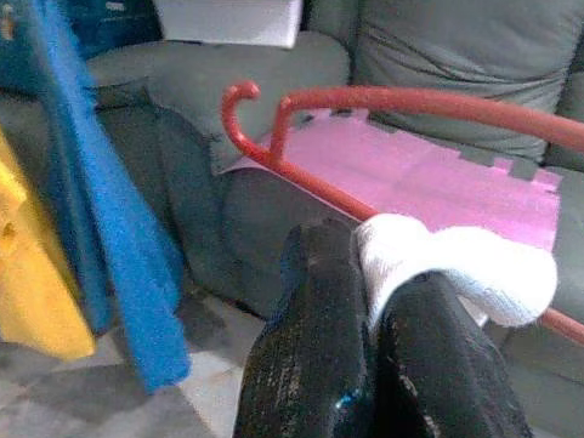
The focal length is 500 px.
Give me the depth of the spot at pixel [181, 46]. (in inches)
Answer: 40.1
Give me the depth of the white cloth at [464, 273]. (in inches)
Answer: 3.0
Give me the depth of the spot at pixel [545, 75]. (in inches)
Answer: 41.8
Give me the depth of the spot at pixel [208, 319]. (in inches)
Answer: 44.3
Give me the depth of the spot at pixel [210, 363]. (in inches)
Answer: 40.2
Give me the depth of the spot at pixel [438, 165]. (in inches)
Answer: 37.5
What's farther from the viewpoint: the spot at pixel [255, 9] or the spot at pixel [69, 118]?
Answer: spot at pixel [255, 9]
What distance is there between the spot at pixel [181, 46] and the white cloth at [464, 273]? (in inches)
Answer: 41.0
